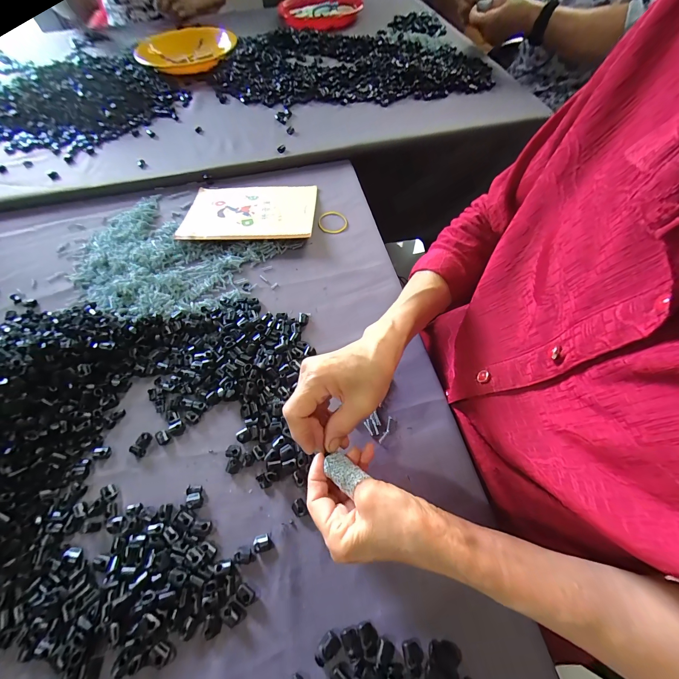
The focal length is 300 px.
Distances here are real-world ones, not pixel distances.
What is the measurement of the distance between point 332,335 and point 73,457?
12.16 inches

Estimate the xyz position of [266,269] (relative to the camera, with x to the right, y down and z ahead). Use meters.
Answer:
(-0.108, -0.104, 0.438)

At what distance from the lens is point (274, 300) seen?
410mm

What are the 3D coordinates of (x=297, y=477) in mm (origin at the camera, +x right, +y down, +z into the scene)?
(-42, 137, 295)

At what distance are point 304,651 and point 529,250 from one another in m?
0.38

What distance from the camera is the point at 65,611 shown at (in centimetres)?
25.1

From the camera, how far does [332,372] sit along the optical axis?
0.786 ft

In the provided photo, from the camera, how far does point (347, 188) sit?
522 millimetres

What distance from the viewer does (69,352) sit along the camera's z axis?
34.6cm

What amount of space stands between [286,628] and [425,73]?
3.100 feet

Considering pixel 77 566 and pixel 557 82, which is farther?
pixel 557 82

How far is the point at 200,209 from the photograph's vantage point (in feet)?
1.65

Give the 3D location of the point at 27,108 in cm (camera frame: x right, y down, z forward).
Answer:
(-66.0, -48.9, 62.8)

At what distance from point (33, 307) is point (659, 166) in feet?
2.12

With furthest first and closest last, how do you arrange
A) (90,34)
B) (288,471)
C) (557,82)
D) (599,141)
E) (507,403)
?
1. (90,34)
2. (557,82)
3. (288,471)
4. (507,403)
5. (599,141)

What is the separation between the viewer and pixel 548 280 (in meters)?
0.23

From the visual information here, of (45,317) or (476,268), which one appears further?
(45,317)

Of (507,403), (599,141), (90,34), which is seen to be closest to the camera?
(599,141)

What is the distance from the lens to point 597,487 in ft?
0.64

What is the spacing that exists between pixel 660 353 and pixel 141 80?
1.01 metres

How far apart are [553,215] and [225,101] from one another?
0.78 metres

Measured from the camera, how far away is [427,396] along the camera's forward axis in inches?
13.23
